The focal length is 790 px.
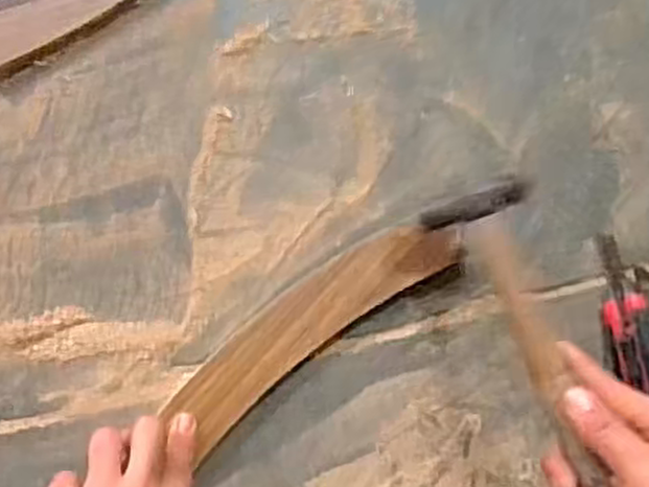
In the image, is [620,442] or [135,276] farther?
[135,276]

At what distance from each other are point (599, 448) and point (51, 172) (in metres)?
0.40

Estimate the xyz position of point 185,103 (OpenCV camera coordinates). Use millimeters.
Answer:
(-104, -103, 596)

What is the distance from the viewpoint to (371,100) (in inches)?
25.17

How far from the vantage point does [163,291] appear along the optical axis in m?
0.57

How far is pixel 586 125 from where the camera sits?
0.69 meters

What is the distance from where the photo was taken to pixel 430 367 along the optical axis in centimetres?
62.0

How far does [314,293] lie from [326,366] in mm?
55

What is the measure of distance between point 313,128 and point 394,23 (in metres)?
0.10

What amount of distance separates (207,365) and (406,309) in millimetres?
158

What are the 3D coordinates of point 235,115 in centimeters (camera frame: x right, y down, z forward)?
(-6.8, -9.5, 60.8)

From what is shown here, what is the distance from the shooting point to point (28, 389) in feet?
1.74

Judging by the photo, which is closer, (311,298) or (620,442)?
(620,442)

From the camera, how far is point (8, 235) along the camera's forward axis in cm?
54.6

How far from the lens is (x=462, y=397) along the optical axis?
621 millimetres

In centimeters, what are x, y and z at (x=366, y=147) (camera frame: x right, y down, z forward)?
(2.8, -7.0, 63.2)

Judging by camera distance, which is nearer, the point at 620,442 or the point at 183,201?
the point at 620,442

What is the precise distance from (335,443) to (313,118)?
0.24 metres

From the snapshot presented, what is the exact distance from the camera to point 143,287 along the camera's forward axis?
0.57m

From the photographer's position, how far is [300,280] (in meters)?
0.60

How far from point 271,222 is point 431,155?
13.4cm
